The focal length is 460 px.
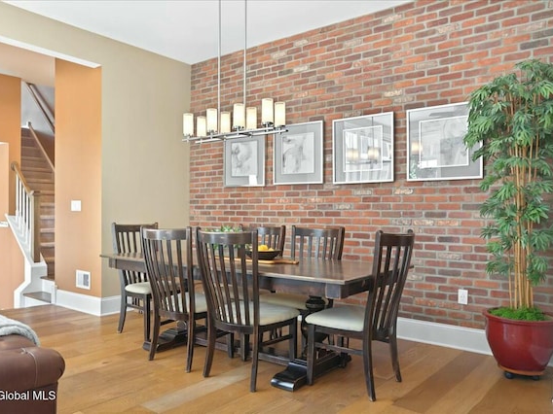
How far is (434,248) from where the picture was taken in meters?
3.85

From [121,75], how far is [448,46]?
3.32 meters

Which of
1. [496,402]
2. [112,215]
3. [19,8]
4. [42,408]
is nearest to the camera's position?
[42,408]

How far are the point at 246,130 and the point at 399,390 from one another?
210 cm

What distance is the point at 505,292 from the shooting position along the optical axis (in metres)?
3.53

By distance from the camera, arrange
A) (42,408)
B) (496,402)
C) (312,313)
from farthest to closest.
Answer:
(312,313), (496,402), (42,408)

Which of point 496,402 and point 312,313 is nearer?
point 496,402

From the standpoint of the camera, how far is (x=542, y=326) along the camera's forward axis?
2949 mm

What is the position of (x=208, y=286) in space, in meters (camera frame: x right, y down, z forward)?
(-0.44, 0.51, 2.94)

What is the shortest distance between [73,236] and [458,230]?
13.0 ft

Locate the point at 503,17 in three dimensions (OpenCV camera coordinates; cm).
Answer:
(175, -146, 356)

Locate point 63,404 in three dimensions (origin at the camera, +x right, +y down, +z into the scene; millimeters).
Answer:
(-1198, 1116, 2563)

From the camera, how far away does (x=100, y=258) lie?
15.6ft

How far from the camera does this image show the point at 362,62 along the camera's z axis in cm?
429

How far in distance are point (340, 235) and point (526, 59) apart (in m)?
1.91

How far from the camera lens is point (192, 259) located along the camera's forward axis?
3.20 metres

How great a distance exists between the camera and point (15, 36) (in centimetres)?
410

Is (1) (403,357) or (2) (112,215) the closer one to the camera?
(1) (403,357)

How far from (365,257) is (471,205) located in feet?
3.39

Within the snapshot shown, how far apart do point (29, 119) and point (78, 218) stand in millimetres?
4485

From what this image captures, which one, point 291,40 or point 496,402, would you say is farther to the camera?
point 291,40

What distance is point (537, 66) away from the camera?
3085mm

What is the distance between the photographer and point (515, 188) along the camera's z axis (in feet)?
10.0
